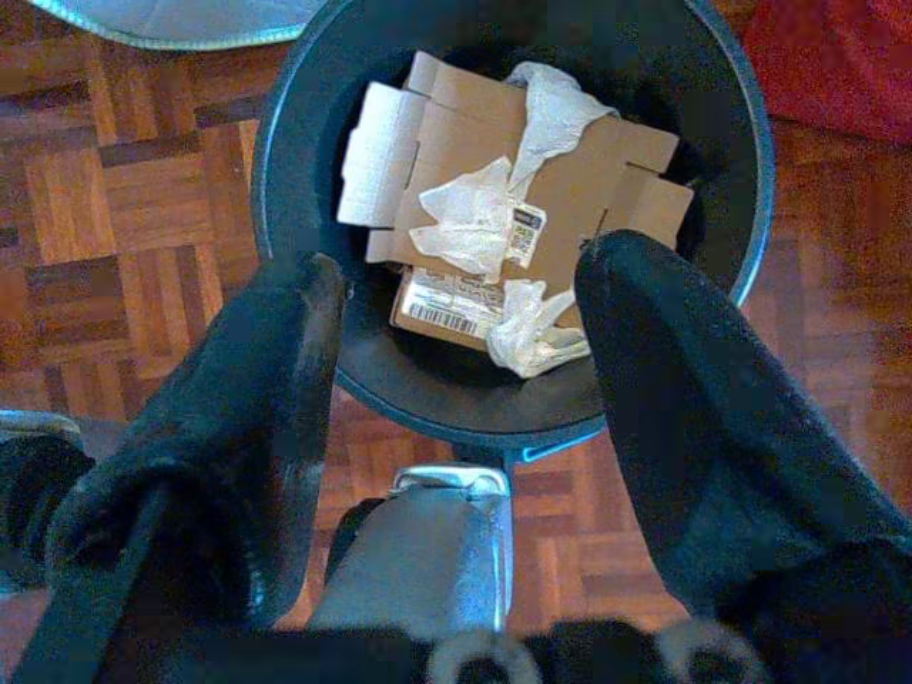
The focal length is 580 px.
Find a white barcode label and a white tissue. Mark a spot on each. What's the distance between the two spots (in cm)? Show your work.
White barcode label: pixel (530, 220), depth ~ 43.9 cm
White tissue: pixel (527, 345), depth ~ 43.2 cm
Difference across the image ~ 9.6 cm
Depth difference = 43.9 - 43.2 = 0.7 cm
Distance = sqrt(difference across the image**2 + depth difference**2) = sqrt(9.6**2 + 0.7**2) = 9.6 cm
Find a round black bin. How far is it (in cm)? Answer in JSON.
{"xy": [663, 60], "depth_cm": 35.7}
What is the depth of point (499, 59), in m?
0.445
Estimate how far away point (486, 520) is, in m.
0.290
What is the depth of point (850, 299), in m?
0.561
